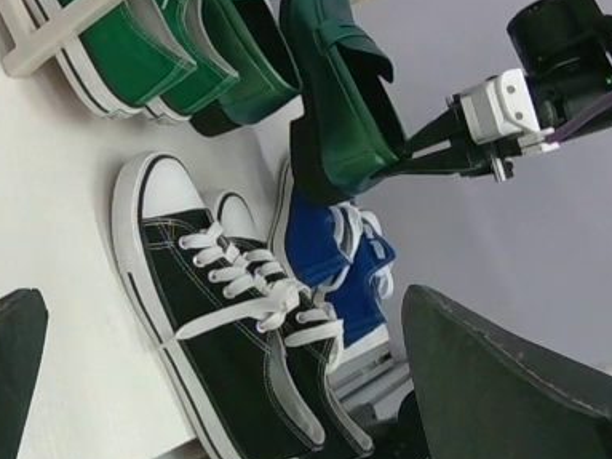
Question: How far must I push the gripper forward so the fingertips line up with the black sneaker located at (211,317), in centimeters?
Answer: Around 15.5cm.

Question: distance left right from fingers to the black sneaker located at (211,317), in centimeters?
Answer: Left 0.7cm.

